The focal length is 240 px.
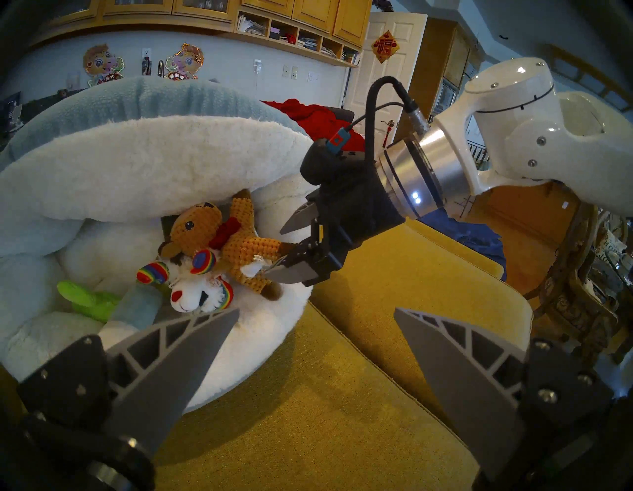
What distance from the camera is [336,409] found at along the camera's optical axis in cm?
31.9

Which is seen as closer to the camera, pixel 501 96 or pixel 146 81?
pixel 501 96

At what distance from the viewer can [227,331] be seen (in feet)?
0.34

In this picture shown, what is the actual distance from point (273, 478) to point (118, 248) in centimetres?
38.4

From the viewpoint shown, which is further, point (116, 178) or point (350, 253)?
point (350, 253)

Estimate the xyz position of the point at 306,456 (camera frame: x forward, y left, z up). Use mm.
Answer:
(261, 12, -259)

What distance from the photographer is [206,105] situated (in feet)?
0.74

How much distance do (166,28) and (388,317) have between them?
203.7 cm

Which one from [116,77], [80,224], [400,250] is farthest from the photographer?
[116,77]

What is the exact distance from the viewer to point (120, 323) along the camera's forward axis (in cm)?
21.0

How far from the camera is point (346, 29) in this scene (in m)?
1.84

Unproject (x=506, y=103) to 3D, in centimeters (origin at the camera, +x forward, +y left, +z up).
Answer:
(14.6, -13.9, 10.4)

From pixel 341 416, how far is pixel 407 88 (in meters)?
2.77

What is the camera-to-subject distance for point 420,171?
192 millimetres

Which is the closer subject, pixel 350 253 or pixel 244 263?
pixel 244 263

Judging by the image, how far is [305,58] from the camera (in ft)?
6.77

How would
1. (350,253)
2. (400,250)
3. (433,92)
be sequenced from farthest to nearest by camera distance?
(433,92), (400,250), (350,253)

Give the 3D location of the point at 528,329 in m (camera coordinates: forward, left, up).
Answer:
(0.581, -0.601, -0.236)

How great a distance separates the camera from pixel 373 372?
0.40m

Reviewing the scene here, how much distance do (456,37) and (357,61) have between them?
5.699 ft

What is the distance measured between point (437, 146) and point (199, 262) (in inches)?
10.15

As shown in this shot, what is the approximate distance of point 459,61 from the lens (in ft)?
9.64

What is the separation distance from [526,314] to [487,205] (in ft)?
12.63
